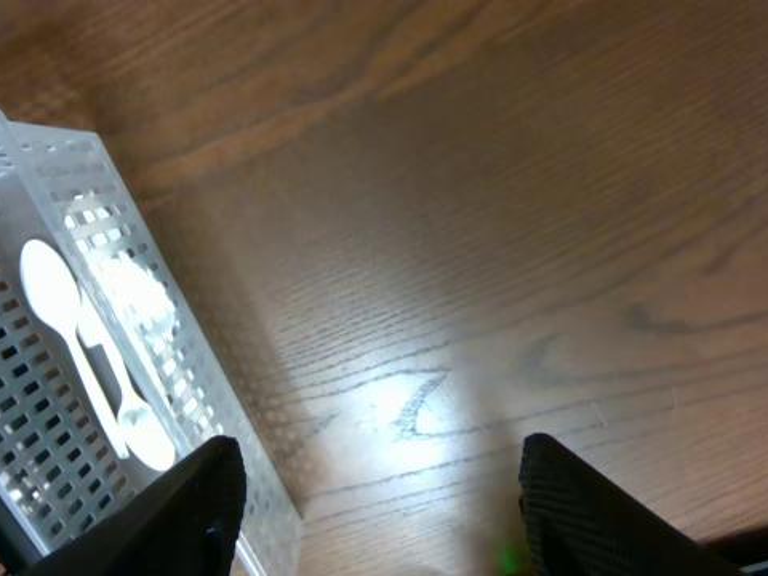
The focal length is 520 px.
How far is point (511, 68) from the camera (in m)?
0.299
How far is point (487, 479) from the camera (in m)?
0.374
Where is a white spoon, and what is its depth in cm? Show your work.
Location: (48, 282)
Edges: (27, 241), (119, 426)
Size in the image = sqrt((119 - 27)^2 + (426 - 241)^2) = 207 px
Physical size: about 14.3 cm
Depth = focal length * physical size / size in the image = 520 * 14.3 / 207 = 35.9 cm
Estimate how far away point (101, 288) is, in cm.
26.1
